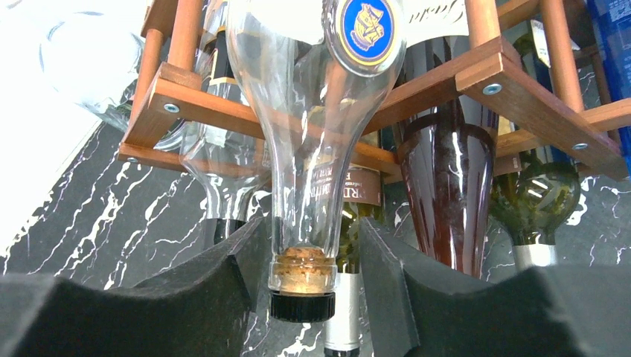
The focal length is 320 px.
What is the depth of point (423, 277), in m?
0.076
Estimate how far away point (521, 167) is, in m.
0.241
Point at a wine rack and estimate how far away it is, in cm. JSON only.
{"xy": [557, 124], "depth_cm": 17.0}
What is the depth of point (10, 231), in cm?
42.3
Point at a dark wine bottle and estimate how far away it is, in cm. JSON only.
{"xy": [535, 195], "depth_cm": 24.6}
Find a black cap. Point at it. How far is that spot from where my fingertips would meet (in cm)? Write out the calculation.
Where the fingertips would meet: pixel (311, 223), depth ~ 14.9 cm
Black cap: pixel (295, 309), depth ~ 12.8 cm
Ahead = object depth - fingertip depth = 12.8 - 14.9 = -2.1 cm
Right of the fingertips ~ -0.7 cm
Down from the fingertips ~ 3.2 cm
Straight-line distance = sqrt(ahead**2 + right**2 + down**2) = sqrt((-2.1)**2 + (-0.7)**2 + 3.2**2) = 3.9 cm
